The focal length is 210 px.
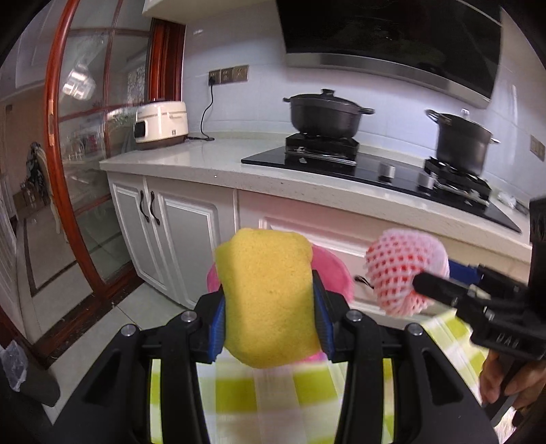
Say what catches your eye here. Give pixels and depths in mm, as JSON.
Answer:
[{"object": "rice cooker", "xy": [161, 124], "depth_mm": 789}, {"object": "yellow sponge", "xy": [269, 293], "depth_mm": 87}]

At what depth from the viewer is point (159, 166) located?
528 millimetres

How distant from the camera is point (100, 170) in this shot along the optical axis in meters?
0.839

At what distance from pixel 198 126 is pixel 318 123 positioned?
858 mm

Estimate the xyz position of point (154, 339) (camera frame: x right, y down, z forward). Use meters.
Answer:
(-0.047, 0.045, 0.065)

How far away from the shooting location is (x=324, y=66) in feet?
2.218

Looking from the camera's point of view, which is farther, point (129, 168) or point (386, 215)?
point (129, 168)

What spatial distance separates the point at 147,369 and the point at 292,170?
436mm

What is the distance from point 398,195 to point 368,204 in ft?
0.263

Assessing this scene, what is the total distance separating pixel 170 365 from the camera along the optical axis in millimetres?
49

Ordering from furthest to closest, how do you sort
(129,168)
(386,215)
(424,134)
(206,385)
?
1. (424,134)
2. (129,168)
3. (386,215)
4. (206,385)

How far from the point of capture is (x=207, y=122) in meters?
1.062

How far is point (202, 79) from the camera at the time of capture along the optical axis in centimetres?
95.2

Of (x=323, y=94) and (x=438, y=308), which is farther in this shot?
(x=323, y=94)

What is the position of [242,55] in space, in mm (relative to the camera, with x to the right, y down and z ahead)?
(-150, -864, 814)

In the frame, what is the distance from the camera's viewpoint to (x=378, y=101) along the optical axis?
70.0 cm

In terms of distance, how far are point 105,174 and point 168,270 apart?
0.684 meters

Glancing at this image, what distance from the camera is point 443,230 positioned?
0.965ft
